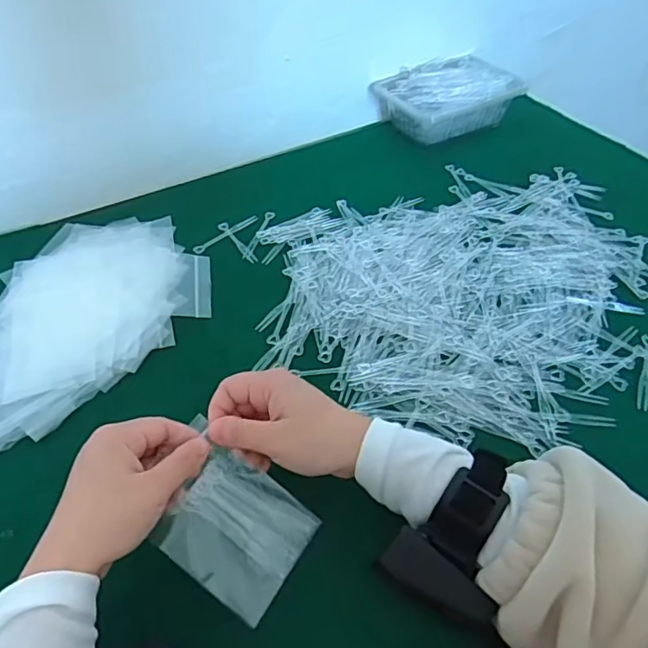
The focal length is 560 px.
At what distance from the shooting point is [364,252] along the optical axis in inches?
22.82

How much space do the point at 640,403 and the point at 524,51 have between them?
24.77 inches

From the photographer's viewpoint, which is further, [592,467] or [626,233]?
[626,233]

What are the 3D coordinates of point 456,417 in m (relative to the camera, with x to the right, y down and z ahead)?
(0.108, 0.076, 0.455)

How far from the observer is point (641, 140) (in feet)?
3.787

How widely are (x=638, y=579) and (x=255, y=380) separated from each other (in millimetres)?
252

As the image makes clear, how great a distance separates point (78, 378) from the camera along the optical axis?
0.488 m

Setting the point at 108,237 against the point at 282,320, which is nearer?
the point at 282,320

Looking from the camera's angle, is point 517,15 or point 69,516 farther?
point 517,15

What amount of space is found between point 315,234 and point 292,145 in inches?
7.65

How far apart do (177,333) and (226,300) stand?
0.060m

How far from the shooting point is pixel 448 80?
2.408ft

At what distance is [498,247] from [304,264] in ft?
0.677

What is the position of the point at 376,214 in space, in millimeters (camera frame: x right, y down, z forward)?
(60, -125, 642)

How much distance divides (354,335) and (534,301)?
0.573 feet

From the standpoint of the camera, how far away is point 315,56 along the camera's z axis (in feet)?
2.297

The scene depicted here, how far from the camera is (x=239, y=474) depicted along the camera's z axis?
387 mm

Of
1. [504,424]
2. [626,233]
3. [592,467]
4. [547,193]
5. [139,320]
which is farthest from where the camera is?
[547,193]

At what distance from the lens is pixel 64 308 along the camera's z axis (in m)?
0.537

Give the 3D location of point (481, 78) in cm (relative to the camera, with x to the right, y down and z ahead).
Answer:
(20.5, -32.0, 73.3)

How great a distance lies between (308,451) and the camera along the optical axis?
1.211 feet

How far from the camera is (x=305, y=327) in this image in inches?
20.80

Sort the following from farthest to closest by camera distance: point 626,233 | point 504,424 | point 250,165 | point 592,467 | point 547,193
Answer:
1. point 250,165
2. point 547,193
3. point 626,233
4. point 504,424
5. point 592,467
